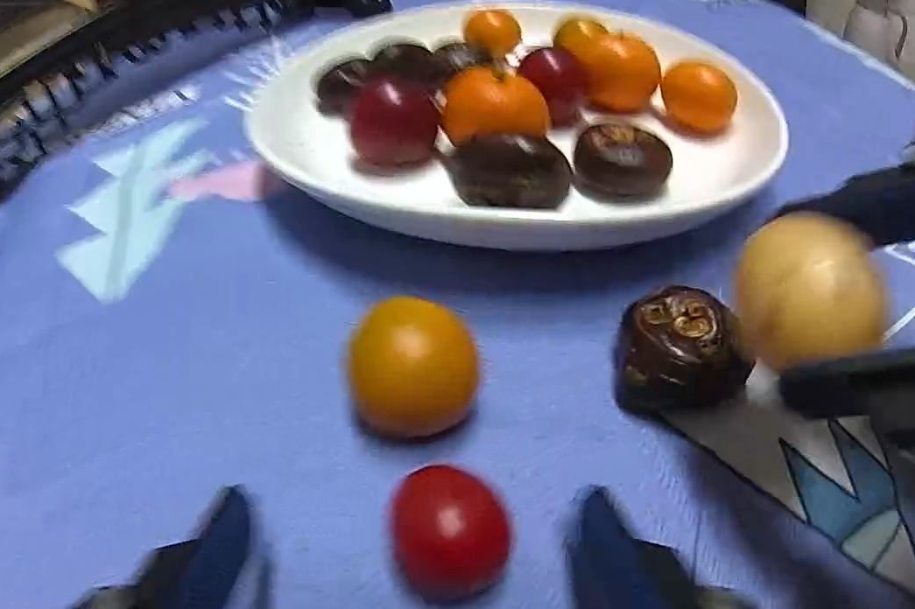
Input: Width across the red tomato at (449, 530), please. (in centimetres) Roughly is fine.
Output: 3 centimetres
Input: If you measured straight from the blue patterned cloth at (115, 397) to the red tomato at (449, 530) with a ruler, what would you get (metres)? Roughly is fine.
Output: 0.14 metres
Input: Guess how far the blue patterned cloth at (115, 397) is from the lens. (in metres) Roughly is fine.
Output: 0.18 metres
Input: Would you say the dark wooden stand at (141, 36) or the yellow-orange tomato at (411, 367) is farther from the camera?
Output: The dark wooden stand
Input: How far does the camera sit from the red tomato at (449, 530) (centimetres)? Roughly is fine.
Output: 11 centimetres
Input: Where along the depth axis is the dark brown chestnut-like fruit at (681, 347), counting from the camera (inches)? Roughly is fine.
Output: 5 inches
